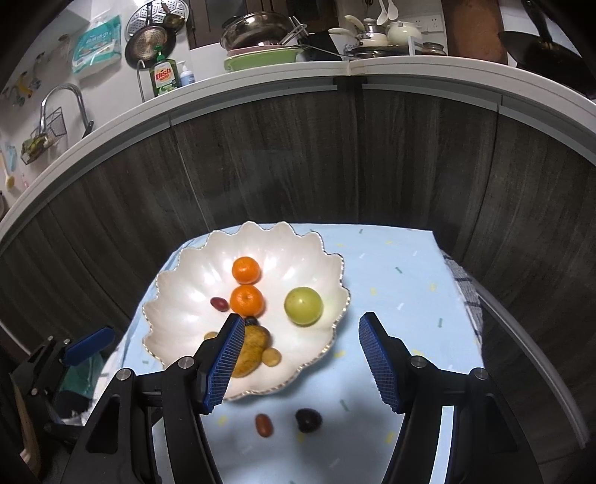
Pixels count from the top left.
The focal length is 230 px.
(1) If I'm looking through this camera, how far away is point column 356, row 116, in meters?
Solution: about 0.510 m
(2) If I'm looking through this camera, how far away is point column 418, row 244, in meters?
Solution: about 0.379 m
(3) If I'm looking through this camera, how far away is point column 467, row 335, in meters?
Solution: about 0.235 m
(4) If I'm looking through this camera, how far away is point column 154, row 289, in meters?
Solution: about 0.374 m
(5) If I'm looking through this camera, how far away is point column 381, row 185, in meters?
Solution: about 0.548 m
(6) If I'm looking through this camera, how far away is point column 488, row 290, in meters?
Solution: about 0.325 m
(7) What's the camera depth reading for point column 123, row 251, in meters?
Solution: about 0.469 m
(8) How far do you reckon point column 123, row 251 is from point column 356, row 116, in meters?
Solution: about 0.706 m
